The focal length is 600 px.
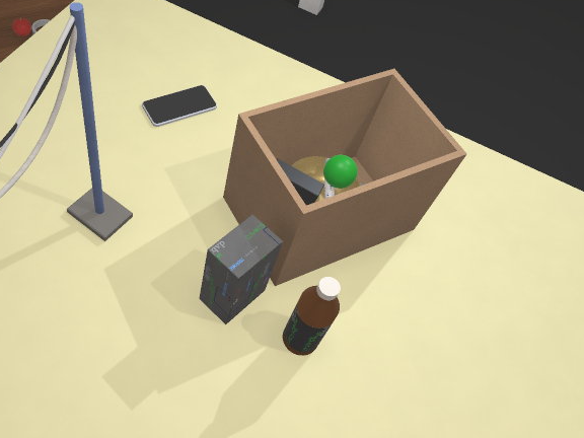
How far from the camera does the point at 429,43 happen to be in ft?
9.149

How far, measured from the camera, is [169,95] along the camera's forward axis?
1.196 m

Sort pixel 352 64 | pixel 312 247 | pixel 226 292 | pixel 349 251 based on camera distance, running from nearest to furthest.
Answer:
pixel 226 292 → pixel 312 247 → pixel 349 251 → pixel 352 64

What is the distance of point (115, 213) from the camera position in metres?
1.010

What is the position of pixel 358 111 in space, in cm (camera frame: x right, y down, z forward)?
(11.5, -19.0, 107.3)

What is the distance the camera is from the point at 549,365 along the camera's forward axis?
1.039 metres

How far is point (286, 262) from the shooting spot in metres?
0.949

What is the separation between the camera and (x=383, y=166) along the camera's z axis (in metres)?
1.140

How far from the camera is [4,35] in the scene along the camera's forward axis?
229.5 cm

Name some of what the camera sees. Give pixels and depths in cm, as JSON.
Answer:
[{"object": "ball", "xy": [340, 171], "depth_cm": 98.7}, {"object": "phone", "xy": [178, 105], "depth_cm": 118.6}, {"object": "bottle", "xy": [312, 316], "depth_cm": 84.6}, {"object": "box", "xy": [238, 268], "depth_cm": 83.4}]

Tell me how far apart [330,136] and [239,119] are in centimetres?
22.9

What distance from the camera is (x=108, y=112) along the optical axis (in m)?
1.152

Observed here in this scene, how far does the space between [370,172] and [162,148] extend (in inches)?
15.92

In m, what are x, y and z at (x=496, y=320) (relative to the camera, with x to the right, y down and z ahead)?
(0.349, 0.176, 1.067)

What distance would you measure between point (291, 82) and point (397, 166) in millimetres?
337

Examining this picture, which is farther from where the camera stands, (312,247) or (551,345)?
(551,345)

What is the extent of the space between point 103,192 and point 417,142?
21.54 inches

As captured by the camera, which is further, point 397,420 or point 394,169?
point 394,169
